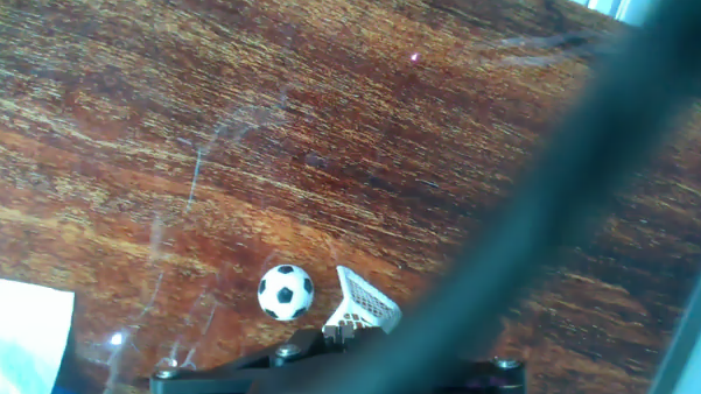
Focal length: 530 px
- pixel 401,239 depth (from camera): 36.8 cm
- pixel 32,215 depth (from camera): 33.8 cm
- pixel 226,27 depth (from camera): 32.9 cm
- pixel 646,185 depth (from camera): 37.9 cm
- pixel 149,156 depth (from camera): 33.8 cm
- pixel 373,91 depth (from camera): 34.7 cm
